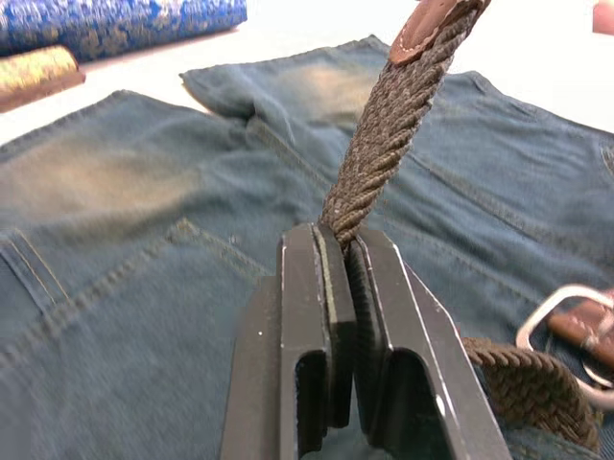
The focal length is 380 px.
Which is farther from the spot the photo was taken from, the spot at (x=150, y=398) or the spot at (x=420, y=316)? The spot at (x=150, y=398)
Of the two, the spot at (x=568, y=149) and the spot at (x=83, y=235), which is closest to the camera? The spot at (x=83, y=235)
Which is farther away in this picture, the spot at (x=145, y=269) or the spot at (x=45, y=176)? The spot at (x=45, y=176)
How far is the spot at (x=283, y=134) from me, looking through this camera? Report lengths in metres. Around 0.306 m
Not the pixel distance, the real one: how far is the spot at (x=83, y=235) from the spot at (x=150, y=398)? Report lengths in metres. Around 0.121 m
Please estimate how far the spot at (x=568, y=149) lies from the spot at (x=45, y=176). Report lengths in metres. Around 0.419 m
